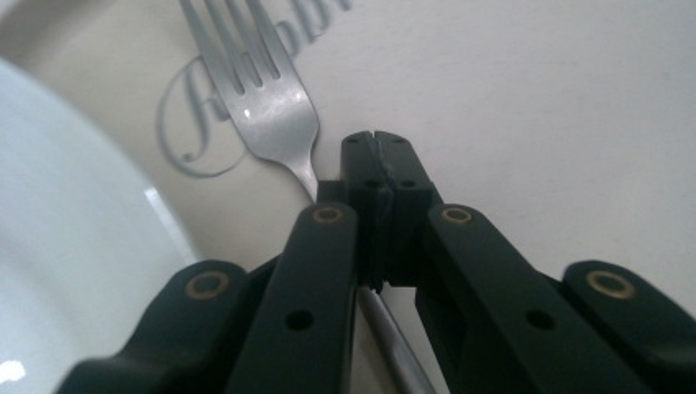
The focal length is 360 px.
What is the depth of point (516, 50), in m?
0.120
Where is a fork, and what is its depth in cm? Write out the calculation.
Location: (274, 115)
Edges: (227, 109), (297, 75)
Apparent size = sqrt((297 - 227)^2 + (109 - 75)^2) = 78 px
Physical size: about 2.4 cm
Distance from the camera = focal length * physical size / apparent size = 360 * 2.4 / 78 = 11.1 cm
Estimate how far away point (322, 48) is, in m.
0.114
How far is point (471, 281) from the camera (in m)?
0.061
